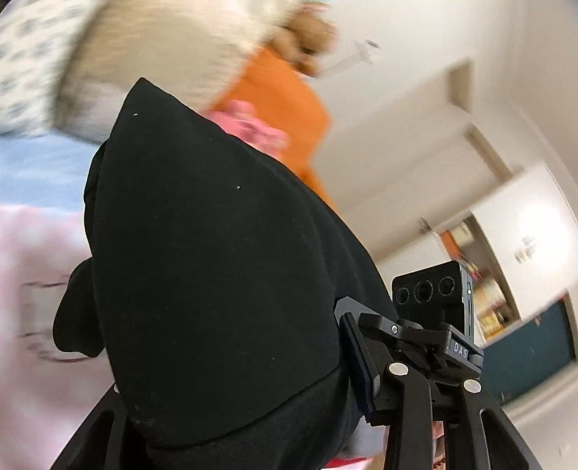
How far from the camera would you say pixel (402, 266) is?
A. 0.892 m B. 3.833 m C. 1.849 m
C.
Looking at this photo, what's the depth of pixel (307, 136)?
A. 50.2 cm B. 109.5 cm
B.
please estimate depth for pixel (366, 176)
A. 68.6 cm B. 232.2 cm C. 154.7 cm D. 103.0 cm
B.
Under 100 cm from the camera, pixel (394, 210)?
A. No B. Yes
A.
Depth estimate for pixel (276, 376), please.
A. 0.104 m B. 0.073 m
B.
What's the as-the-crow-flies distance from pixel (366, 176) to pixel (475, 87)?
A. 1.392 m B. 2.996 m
A.
